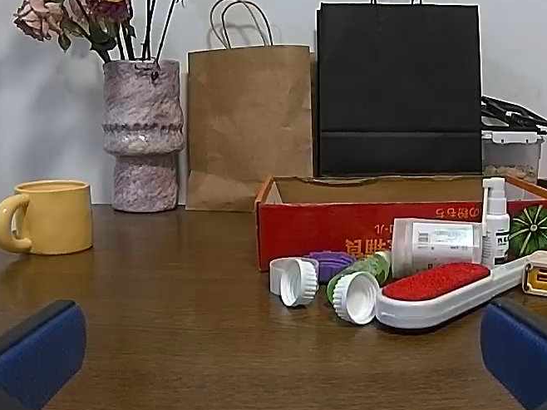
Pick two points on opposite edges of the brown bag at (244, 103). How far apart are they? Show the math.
True span ~ 20.4 cm
Opposite edges: (188, 103), (310, 104)
Apparent span = sqrt((310 - 188)**2 + (104 - 103)**2) = 122 px
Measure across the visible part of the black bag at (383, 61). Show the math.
True span ~ 25.3 cm
Opposite edges: (317, 62), (480, 60)
Apparent span = sqrt((480 - 317)**2 + (62 - 60)**2) = 163 px
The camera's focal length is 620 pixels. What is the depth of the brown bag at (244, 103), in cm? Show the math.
Distance from the camera = focal length * true span / apparent span = 620 * 20.4 / 122 = 103.7 cm
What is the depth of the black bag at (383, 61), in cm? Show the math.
Distance from the camera = focal length * true span / apparent span = 620 * 25.3 / 163 = 96.2 cm
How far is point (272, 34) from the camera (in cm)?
104.1
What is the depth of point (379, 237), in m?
0.61
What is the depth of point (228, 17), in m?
1.04
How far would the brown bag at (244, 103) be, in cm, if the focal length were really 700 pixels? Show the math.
Distance from the camera = focal length * true span / apparent span = 700 * 20.4 / 122 = 117.0 cm
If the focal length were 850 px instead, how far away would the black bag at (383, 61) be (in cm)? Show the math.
Distance from the camera = focal length * true span / apparent span = 850 * 25.3 / 163 = 131.9 cm
